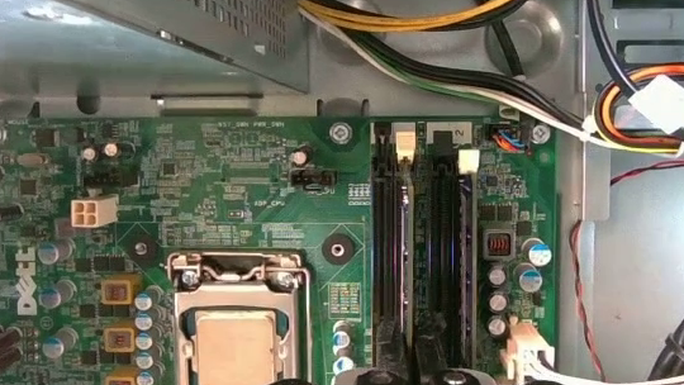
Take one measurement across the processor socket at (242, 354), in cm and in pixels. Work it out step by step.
Real size ~ 3.1 cm
Edges: (194, 354), (278, 354)
Size in pixels = 278 - 194 = 84 px
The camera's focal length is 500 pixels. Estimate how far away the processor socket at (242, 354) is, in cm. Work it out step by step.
Depth = focal length * real size / size in pixels = 500 * 3.1 / 84 = 18.5 cm
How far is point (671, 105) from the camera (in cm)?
11.0
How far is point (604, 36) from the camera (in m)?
0.125
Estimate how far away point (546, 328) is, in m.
0.183
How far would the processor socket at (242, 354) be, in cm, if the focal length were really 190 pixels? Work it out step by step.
Depth = focal length * real size / size in pixels = 190 * 3.1 / 84 = 7.0 cm
